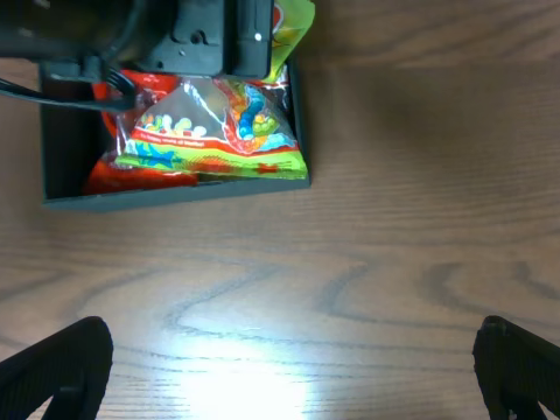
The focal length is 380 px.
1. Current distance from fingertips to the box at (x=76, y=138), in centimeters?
30.4 centimeters
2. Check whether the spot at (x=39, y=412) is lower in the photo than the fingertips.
yes
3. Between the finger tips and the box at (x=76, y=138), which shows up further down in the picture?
the finger tips
